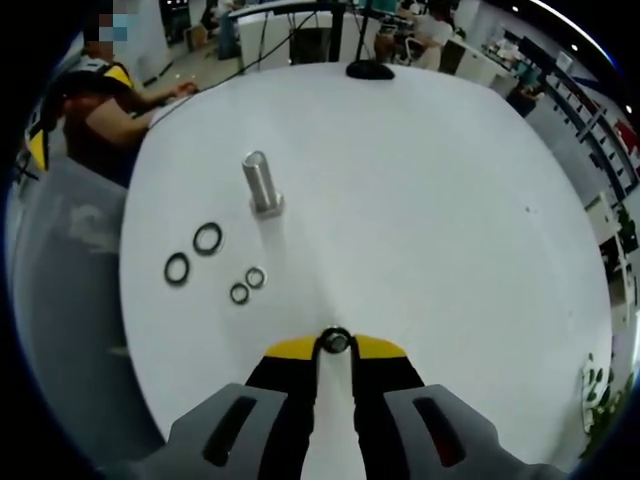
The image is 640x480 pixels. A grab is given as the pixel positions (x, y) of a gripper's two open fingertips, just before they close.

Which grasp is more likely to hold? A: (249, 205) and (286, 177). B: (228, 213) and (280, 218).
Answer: A

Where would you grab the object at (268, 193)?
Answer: [[245, 211], [276, 160]]

